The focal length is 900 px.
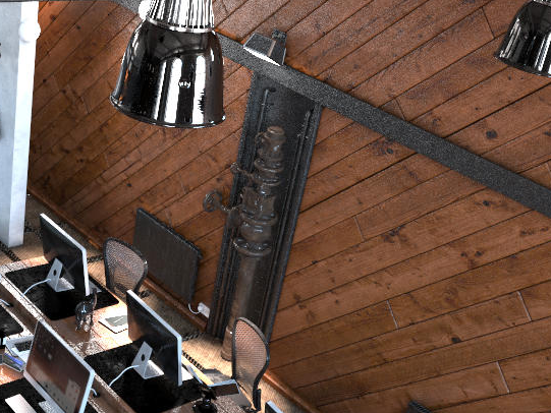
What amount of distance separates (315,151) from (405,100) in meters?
1.03

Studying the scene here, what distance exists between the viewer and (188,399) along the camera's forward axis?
22.2 ft

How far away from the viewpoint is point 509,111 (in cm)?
624

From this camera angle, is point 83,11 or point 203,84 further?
point 83,11

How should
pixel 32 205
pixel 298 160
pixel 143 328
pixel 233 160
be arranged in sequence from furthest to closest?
pixel 32 205 → pixel 233 160 → pixel 298 160 → pixel 143 328

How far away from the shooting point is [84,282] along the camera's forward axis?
24.8ft

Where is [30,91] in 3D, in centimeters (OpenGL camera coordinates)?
(-248, 116, -912)

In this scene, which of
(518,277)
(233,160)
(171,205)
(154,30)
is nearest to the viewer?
(154,30)

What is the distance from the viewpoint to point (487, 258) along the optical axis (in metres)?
6.55

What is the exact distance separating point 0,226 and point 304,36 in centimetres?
430

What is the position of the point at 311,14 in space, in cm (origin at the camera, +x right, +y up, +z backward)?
(28, 153, -736)

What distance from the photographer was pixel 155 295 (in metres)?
9.45

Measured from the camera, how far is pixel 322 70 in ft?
24.2

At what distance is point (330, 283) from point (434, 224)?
1244mm

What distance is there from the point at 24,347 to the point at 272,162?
8.45 feet

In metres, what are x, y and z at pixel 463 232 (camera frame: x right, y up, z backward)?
(1.37, -0.19, -6.66)

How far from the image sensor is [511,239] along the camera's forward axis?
639cm

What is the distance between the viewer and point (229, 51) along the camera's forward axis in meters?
8.04

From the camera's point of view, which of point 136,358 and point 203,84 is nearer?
point 203,84

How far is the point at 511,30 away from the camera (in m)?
4.90

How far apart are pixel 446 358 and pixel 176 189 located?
3358mm

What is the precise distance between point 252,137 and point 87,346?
7.83 feet

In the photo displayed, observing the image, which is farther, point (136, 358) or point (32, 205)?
point (32, 205)
